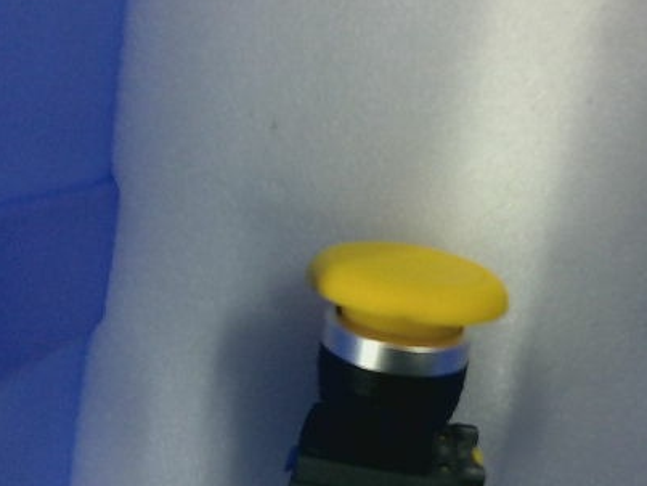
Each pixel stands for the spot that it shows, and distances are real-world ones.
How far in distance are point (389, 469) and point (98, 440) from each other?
9.1 cm

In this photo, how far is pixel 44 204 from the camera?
0.525ft

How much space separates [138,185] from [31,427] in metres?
0.066

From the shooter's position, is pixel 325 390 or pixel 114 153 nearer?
pixel 325 390

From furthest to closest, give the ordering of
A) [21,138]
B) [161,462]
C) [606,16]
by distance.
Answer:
[161,462], [606,16], [21,138]

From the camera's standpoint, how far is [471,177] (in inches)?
7.35

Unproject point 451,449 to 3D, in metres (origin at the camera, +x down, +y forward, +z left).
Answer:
(0.047, 0.167, -0.029)

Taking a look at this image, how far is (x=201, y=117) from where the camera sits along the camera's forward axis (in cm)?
19.1

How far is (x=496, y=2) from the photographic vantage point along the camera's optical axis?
7.09 inches

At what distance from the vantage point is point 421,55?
18.4 cm

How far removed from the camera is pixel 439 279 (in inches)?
6.78

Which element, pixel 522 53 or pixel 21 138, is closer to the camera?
pixel 21 138

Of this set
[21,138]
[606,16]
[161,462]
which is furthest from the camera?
[161,462]

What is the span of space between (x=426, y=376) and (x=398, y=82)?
2.86 inches

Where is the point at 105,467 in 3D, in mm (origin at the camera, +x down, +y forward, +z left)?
(63, 207, 62)

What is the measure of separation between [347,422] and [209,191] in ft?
0.229

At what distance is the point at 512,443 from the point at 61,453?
0.397 ft

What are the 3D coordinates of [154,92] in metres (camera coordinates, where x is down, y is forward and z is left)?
(-0.038, 0.191, 0.042)

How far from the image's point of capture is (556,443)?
0.193m

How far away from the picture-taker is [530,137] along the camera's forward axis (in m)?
0.184

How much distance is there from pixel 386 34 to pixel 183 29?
0.163 ft

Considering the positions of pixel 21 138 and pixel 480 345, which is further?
pixel 480 345

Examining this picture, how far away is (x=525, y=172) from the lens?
7.29 inches
